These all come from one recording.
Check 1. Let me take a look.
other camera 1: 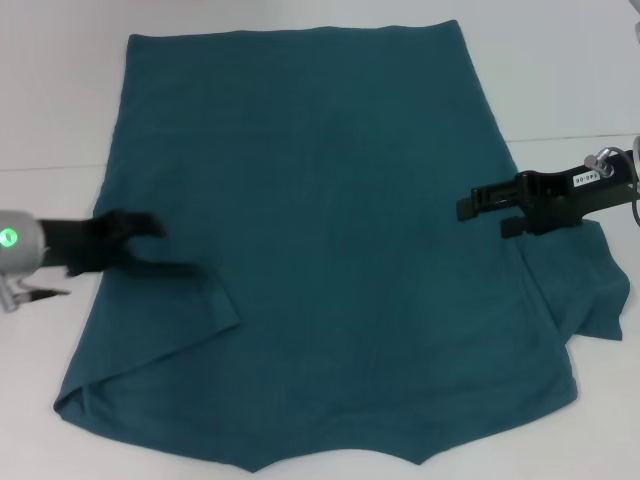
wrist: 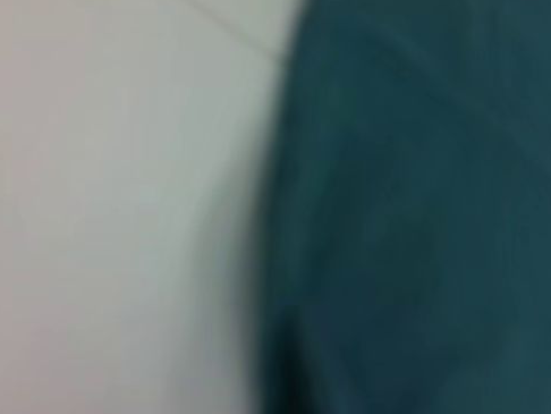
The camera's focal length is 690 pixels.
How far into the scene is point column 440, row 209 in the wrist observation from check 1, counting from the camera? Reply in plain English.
In camera coordinates, point column 440, row 209 in the wrist observation from check 1 has a depth of 32.3 cm.
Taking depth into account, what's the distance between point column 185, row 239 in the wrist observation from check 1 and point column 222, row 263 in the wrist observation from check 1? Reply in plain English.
The vector from point column 185, row 239 in the wrist observation from check 1 to point column 222, row 263 in the wrist observation from check 1 has a length of 1.5 cm.
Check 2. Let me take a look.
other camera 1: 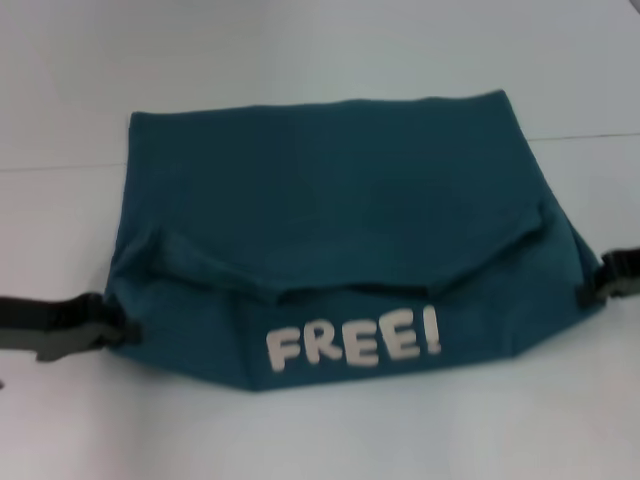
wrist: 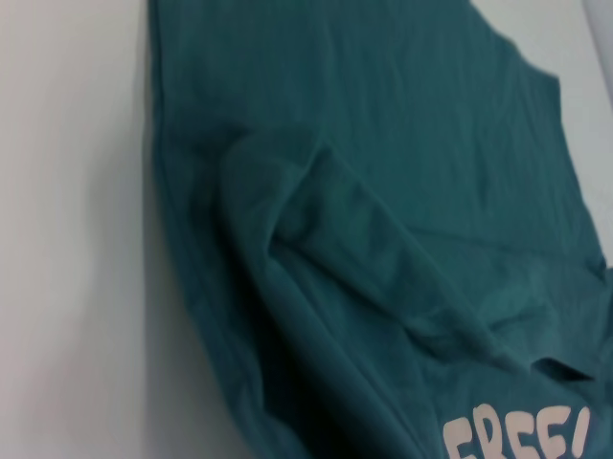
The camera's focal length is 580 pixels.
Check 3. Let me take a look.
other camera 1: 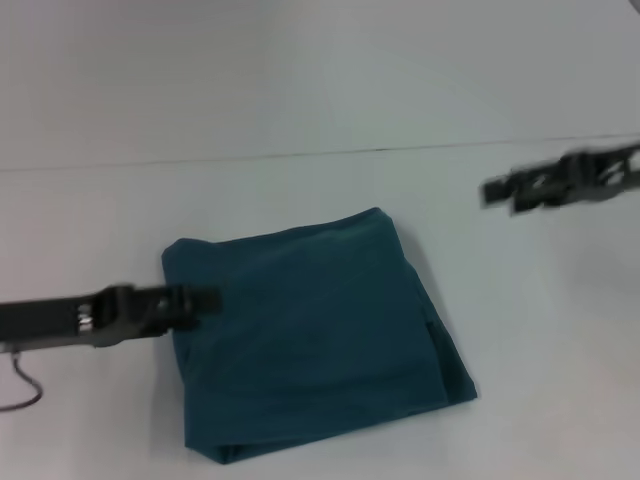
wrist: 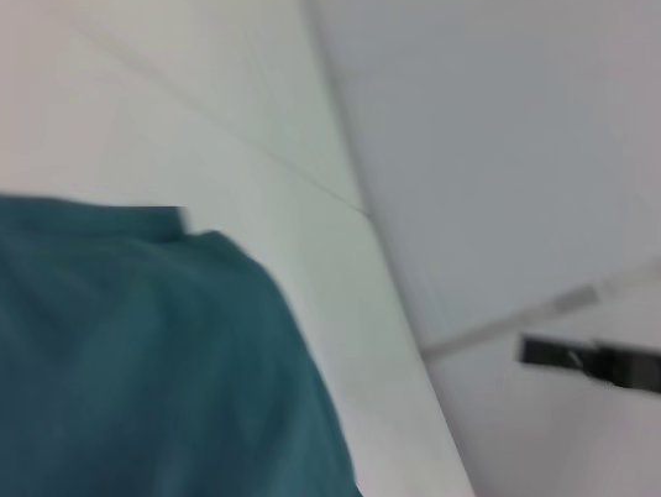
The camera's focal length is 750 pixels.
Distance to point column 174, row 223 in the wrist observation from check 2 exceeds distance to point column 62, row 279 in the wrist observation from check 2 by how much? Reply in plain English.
From the viewpoint, point column 174, row 223 in the wrist observation from check 2 is farther than point column 62, row 279 in the wrist observation from check 2 by approximately 3.7 cm.
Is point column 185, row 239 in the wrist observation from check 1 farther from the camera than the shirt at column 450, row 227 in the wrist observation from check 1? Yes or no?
No
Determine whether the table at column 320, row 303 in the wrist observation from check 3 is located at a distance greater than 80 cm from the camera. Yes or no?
No
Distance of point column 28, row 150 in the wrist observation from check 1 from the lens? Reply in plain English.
Point column 28, row 150 in the wrist observation from check 1 appears at a camera distance of 20.9 cm.
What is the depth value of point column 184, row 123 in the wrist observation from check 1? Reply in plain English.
Point column 184, row 123 in the wrist observation from check 1 lies at roughly 25.0 cm from the camera.
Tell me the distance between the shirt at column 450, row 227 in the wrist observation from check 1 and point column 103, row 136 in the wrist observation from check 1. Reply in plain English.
The distance from the shirt at column 450, row 227 in the wrist observation from check 1 to point column 103, row 136 in the wrist observation from check 1 is 17.0 cm.
